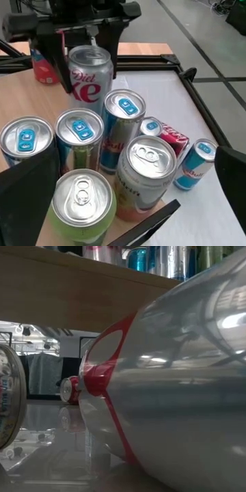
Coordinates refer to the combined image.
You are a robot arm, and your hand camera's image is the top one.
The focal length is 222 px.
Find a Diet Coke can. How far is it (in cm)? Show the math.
Pixel: (91, 72)
Edges: (71, 82), (114, 77)
Span in pixels = sqrt((114 - 71)**2 + (82 - 77)**2) = 43 px
Real span ~ 5.7 cm
Depth = focal length * real span / span in pixels = 222 * 5.7 / 43 = 29.4 cm
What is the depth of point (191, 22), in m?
3.37
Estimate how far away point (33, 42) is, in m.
0.27
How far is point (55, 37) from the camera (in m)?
0.26
